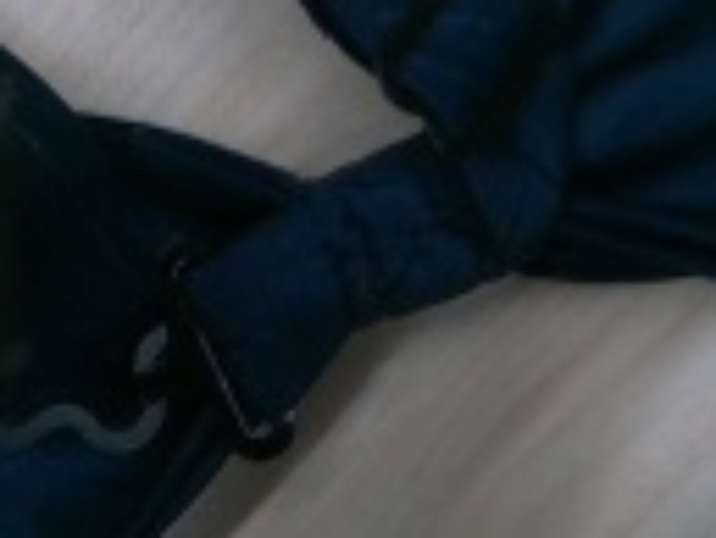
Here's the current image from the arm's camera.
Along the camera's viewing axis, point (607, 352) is 136 millimetres out.
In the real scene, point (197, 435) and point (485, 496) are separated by 36 millimetres, point to point.
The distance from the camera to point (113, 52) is 133 millimetres.
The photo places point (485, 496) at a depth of 139 millimetres.
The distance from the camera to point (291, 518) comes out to 140 millimetres.
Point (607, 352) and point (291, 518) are 40 millimetres apart.
